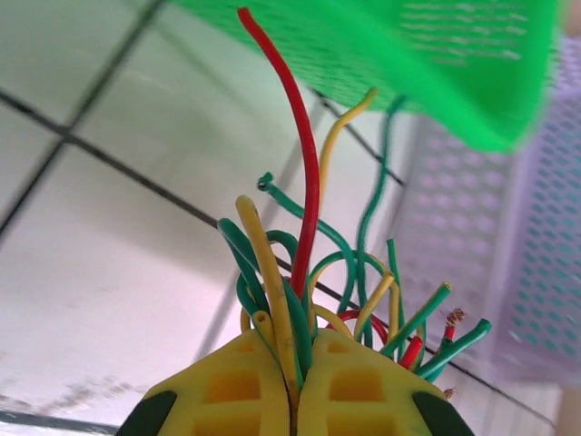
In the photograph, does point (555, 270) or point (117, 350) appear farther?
point (555, 270)

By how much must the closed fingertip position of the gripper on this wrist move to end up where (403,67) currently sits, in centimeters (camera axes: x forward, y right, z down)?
(1.5, 3.3, -8.0)

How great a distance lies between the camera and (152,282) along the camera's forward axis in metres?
0.160

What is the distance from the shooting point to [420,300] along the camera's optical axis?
23.4 centimetres

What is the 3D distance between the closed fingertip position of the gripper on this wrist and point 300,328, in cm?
2.1

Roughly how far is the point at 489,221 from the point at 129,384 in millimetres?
208

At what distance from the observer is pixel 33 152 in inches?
5.09

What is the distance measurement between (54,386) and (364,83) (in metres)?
0.178

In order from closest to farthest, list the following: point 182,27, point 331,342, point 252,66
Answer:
point 331,342, point 182,27, point 252,66

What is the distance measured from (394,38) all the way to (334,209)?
0.447 feet

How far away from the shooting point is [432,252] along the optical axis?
23.7 centimetres

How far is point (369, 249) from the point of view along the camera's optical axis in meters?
0.255

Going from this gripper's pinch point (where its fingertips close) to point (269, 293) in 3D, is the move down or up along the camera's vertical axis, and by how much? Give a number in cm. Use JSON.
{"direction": "up", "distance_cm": 1.9}

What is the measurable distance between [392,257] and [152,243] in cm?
15.0

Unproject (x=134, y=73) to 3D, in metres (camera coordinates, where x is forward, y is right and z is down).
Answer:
(0.150, -0.065, -0.062)

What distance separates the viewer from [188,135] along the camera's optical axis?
16.6 centimetres

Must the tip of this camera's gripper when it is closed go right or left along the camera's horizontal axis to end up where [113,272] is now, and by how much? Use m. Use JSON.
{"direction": "left", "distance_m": 0.075}

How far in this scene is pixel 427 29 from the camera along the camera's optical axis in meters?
0.222

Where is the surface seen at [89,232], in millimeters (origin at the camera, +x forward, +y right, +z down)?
(143, -80, 5)

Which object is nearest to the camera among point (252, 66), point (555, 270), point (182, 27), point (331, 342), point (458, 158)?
point (331, 342)

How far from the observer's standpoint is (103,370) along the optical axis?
0.487 ft

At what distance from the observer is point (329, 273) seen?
0.232 metres

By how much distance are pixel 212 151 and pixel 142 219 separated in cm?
4.7

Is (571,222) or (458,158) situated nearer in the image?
(458,158)

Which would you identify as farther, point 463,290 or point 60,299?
point 463,290

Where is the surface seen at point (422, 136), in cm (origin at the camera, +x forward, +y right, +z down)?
(27.2, 10.2, -6.3)

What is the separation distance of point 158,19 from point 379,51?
10.5cm
